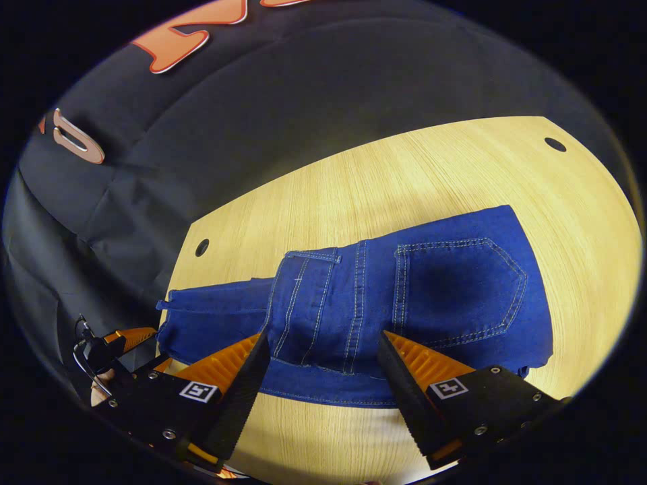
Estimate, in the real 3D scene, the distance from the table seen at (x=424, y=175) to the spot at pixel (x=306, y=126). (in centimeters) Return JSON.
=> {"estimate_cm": 23.5}
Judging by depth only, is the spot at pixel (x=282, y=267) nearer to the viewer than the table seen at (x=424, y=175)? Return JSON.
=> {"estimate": true}
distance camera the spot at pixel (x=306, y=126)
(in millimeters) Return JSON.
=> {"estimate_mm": 355}
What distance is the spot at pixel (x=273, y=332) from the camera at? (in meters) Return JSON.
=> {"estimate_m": 0.201}
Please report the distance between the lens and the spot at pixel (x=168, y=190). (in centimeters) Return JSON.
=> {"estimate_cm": 45.4}
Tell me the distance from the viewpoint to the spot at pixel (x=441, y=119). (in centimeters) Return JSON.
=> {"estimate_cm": 32.7}
